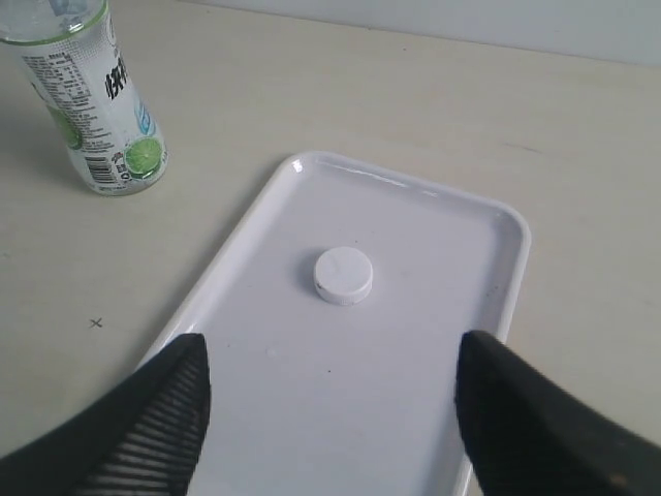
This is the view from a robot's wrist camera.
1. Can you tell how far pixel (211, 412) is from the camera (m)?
0.300 m
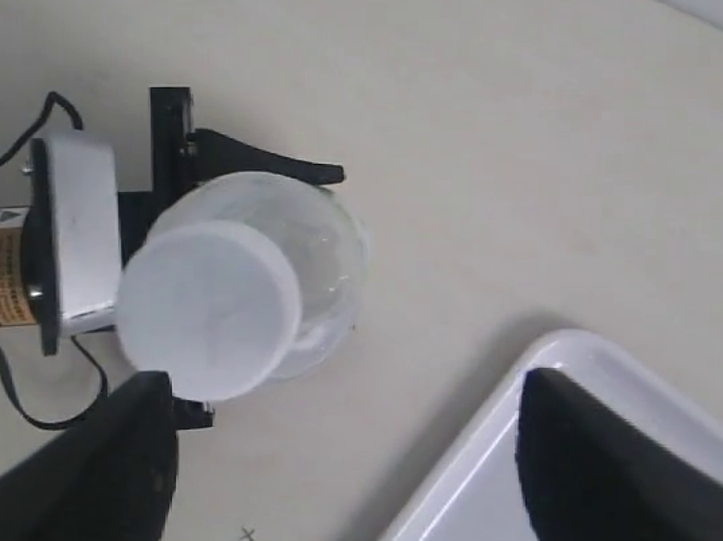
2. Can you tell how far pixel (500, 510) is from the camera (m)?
0.334 m
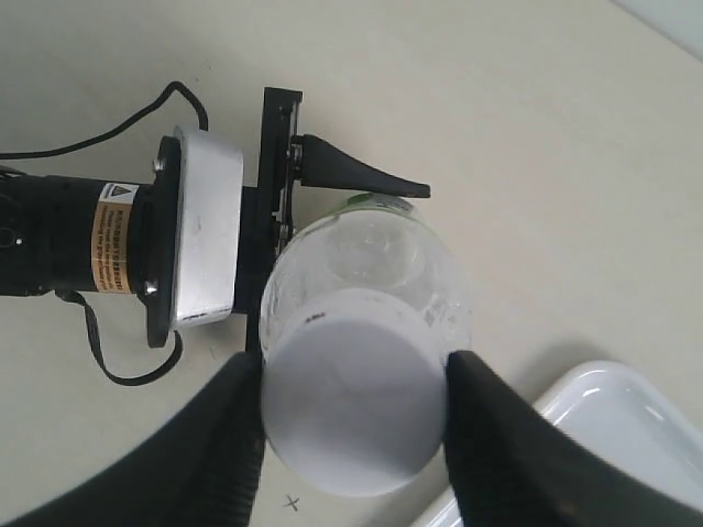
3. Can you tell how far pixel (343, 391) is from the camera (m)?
0.104 m
